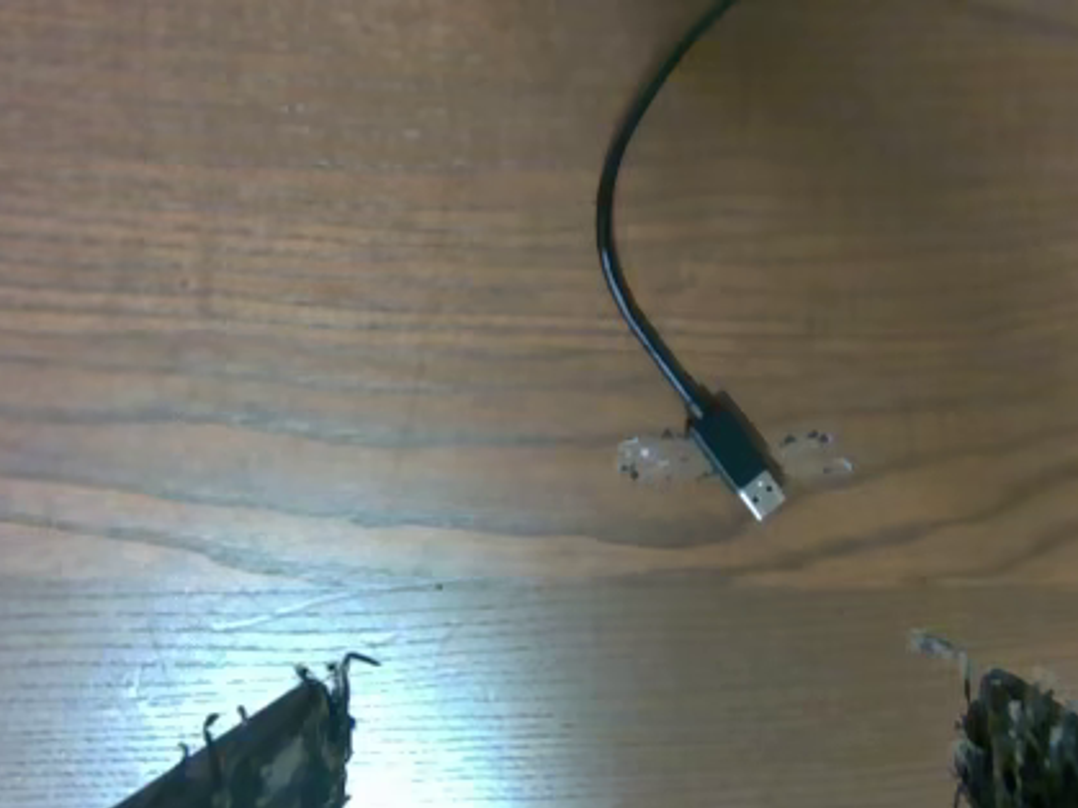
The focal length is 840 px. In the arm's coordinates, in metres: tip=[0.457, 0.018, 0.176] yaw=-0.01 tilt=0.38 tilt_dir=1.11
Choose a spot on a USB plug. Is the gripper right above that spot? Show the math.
USB plug: pixel (726, 438)
Where the gripper would land: (534, 516)
Gap right in the picture ~ 0.063 m
Gap up in the picture ~ 0.026 m
Picture right, in the arm's axes = (cos(yaw), sin(yaw)) = (cos(-0.01), sin(-0.01)) = (1.000, -0.010)
Picture up, in the arm's axes = (-sin(yaw), cos(yaw)) = (0.010, 1.000)
Move = gap right * picture right + gap up * picture up = 0.063 * (1.000, -0.010) + 0.026 * (0.010, 1.000) = (0.063, 0.025) m
New position = tip + move = (0.457, 0.018) + (0.063, 0.025) = (0.520, 0.043) m
Distance to move = sqrt(0.063**2 + 0.025**2) = 0.068 m
Lined up (within 0.02 m)? 0.068 >= 0.02, so no
